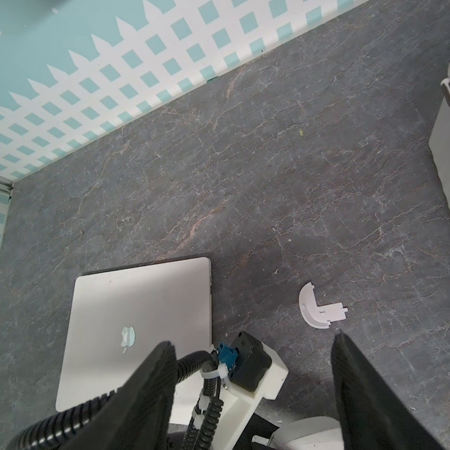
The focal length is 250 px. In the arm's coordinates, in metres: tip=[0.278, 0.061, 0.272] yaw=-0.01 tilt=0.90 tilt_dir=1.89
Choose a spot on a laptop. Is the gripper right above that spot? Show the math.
Laptop: pixel (137, 311)
Going straight down, the gripper lands at: (326, 336)
Offset right in the picture ≈ -0.311 m
Offset up in the picture ≈ 0.030 m
Picture right, in the arm's axes = (cos(yaw), sin(yaw)) = (cos(-0.01), sin(-0.01)) = (1.000, -0.010)
Picture up, in the arm's axes = (-sin(yaw), cos(yaw)) = (0.010, 1.000)
Move = offset right × picture right + offset up × picture up = -0.311 × (1.000, -0.010) + 0.030 × (0.010, 1.000) = (-0.311, 0.033) m
Target = tip + move = (0.278, 0.061) + (-0.311, 0.033) = (-0.033, 0.094) m
Length of the move = √((-0.311)² + 0.033²) = 0.313 m
Lined up (within 0.02 m)? 0.313 ≥ 0.02, so no
